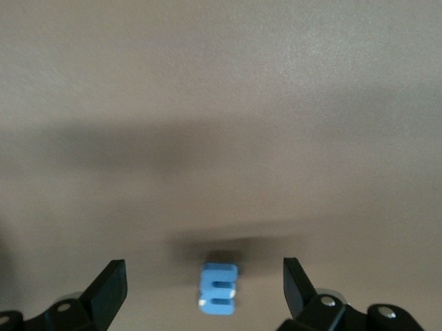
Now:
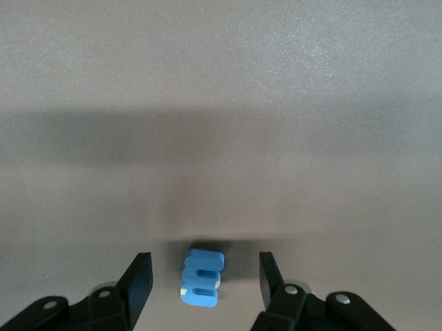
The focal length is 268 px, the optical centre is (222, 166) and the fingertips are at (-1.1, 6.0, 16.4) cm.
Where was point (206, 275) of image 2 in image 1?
[222, 285]
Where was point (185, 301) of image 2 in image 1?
[203, 311]
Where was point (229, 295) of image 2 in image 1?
[245, 302]
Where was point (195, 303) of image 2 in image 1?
[213, 312]
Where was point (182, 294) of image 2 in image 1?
[201, 305]
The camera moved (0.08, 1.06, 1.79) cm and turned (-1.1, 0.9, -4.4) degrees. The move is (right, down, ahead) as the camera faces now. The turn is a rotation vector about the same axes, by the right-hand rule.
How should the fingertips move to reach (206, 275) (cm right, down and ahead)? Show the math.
Same point in image 1: (222, 285)
Lens distortion: small
With the camera's turn undone = (222, 285) rotated by (1.1, -0.9, 4.4) degrees = (209, 278)
Disparity in x = 209 − 206 = 3 px, too small to triangulate
Estimated depth ≈ 15.9 cm
Right of the camera = (x − centre x) × depth ÷ focal length = (206 − 222) × 15.9 ÷ 268 = -0.9 cm
Down from the camera = (y − centre y) × depth ÷ focal length = (275 − 166) × 15.9 ÷ 268 = 6.5 cm
From the fingertips = (right, down, depth) − fingertips = (-0.9, 6.5, 15.9) − (-1.1, 6.0, 16.4) = (0.2, 0.5, -0.5) cm
Would the fingertips close on that exact spot? yes
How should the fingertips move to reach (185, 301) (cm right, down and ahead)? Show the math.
Same point in image 1: (203, 311)
Lens distortion: small
With the camera's turn undone = (203, 311) rotated by (1.1, -0.9, 4.4) degrees = (188, 303)
Disparity in x = 188 − 185 = 3 px, too small to triangulate
Estimated depth ≈ 15.9 cm
Right of the camera = (x − centre x) × depth ÷ focal length = (185 − 222) × 15.9 ÷ 268 = -2.2 cm
Down from the camera = (y − centre y) × depth ÷ focal length = (301 − 166) × 15.9 ÷ 268 = 8.0 cm
From the fingertips = (right, down, depth) − fingertips = (-2.2, 8.0, 15.9) − (-1.1, 6.0, 16.4) = (-1.1, 2.0, -0.5) cm
Would the fingertips close on that exact spot? no
